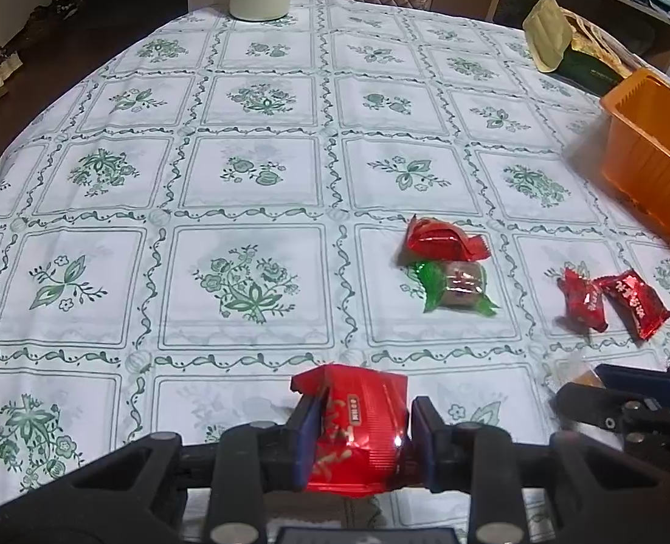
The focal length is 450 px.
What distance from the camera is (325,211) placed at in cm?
26.2

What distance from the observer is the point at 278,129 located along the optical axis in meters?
0.310

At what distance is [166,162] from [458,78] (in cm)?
27.7

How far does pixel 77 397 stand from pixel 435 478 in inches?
6.60

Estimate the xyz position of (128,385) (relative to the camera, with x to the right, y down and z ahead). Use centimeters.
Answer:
(-9.6, 5.1, 19.0)

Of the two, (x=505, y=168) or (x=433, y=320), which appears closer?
(x=433, y=320)

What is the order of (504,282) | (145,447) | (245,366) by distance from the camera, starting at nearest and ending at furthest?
1. (145,447)
2. (245,366)
3. (504,282)

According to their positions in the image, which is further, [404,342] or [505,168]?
[505,168]

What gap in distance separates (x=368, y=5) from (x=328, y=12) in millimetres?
76

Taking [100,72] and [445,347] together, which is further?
[100,72]

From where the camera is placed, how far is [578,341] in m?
0.229

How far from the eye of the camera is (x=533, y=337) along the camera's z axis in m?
0.228

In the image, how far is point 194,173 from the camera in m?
0.273

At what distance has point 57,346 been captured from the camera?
195 millimetres

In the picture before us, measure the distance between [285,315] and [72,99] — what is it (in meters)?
0.280

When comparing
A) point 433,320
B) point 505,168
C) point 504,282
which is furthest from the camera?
point 505,168

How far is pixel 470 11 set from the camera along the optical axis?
95.8 centimetres

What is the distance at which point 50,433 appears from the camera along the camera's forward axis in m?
0.169

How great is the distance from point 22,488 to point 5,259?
0.137 metres

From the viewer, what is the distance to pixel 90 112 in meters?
0.310

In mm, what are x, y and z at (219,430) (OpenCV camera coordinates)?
(-51, 68, 183)

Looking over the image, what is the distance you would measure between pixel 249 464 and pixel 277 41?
0.407m

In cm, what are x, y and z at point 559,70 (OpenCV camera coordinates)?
(24.8, -23.2, 43.1)
